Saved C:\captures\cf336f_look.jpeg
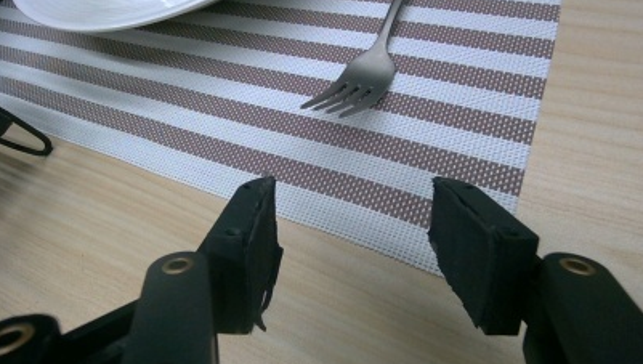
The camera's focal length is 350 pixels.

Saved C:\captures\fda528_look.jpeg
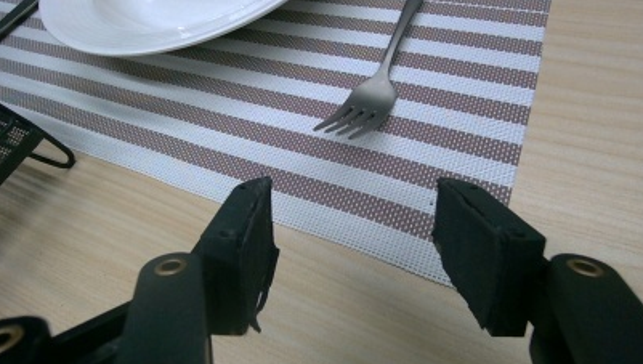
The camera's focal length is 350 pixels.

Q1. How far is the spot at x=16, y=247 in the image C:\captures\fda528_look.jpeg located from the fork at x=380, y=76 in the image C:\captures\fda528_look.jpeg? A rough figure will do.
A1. 21 centimetres

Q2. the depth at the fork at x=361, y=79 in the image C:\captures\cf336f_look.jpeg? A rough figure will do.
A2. 16 centimetres

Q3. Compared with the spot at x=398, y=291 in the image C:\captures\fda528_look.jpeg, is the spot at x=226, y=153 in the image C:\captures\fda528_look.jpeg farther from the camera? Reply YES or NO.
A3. YES

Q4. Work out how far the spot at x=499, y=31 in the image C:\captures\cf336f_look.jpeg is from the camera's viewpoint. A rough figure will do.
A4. 16 centimetres

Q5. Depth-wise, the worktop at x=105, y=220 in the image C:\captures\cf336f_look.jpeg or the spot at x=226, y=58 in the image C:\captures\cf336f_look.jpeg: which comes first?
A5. the worktop at x=105, y=220 in the image C:\captures\cf336f_look.jpeg

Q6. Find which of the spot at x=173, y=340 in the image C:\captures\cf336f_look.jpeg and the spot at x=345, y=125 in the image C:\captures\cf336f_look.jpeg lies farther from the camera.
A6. the spot at x=345, y=125 in the image C:\captures\cf336f_look.jpeg

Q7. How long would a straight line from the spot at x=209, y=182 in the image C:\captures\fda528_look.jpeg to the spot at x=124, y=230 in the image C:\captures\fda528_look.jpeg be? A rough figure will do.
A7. 5 centimetres

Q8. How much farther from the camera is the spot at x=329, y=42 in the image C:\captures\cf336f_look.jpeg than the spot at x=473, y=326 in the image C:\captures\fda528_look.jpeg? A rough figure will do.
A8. 6 centimetres

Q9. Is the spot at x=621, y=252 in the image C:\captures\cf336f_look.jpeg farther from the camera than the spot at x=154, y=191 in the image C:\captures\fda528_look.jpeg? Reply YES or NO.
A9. NO

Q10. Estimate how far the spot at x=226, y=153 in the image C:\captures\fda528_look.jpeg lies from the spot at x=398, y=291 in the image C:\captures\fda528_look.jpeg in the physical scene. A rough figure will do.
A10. 11 centimetres

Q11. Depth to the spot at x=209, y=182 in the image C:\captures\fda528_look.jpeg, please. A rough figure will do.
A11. 17 centimetres

